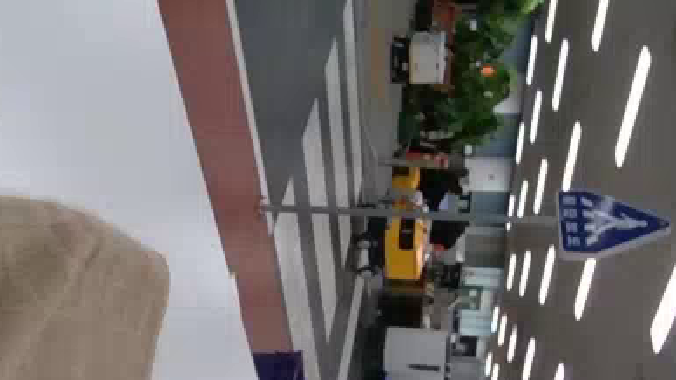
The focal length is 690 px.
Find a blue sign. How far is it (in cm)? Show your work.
Position in the image: (598, 227)
Opposite edges: (560, 224), (669, 224)
Span in pixels = 669 - 560 = 109 px
Physical span ~ 49.1 cm
Depth = focal length * physical span / span in pixels = 690 * 49.1 / 109 = 310.8 cm
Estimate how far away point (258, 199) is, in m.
3.855
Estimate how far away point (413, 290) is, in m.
9.673
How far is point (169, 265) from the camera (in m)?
0.558
